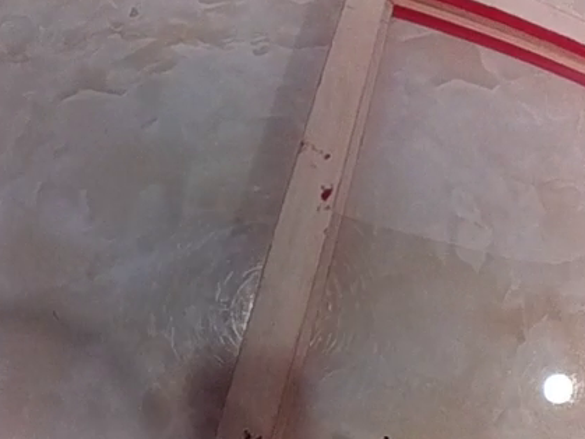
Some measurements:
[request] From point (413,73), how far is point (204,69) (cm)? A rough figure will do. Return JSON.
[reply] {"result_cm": 8}
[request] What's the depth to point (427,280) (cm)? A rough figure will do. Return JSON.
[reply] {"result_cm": 16}
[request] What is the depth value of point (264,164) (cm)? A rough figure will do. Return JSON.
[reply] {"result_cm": 17}
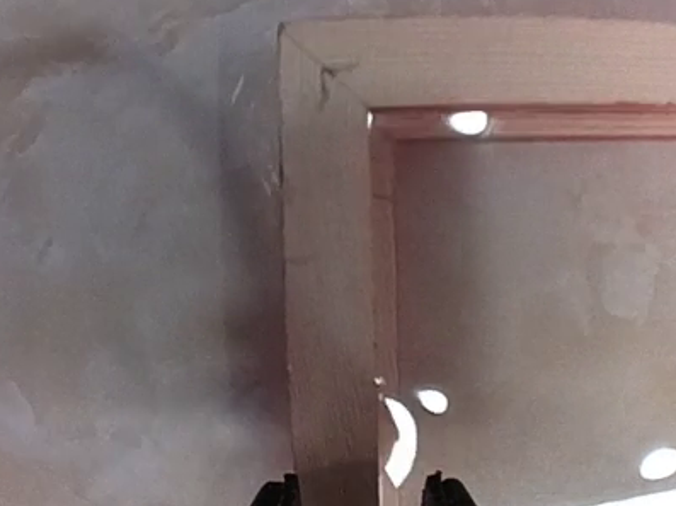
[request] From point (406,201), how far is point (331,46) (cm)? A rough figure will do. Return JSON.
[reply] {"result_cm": 4}
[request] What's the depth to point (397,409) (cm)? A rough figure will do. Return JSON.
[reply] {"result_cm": 12}
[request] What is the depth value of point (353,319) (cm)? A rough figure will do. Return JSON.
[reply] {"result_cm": 10}
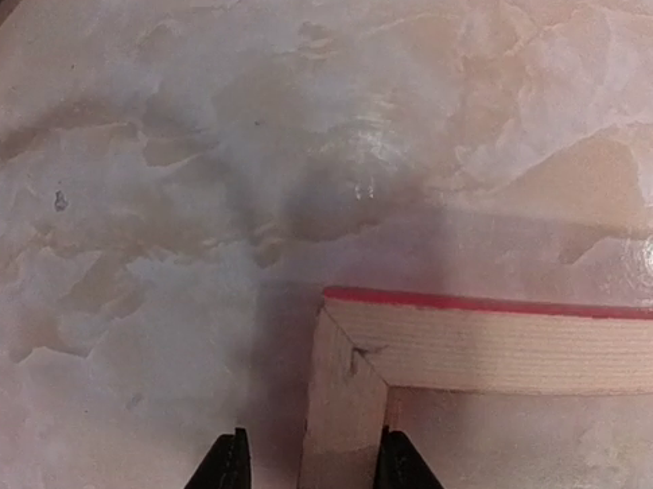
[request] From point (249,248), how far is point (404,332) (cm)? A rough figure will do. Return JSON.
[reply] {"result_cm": 4}
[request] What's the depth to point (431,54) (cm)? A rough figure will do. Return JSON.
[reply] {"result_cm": 10}
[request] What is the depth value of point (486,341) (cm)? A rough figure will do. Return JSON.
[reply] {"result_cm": 9}
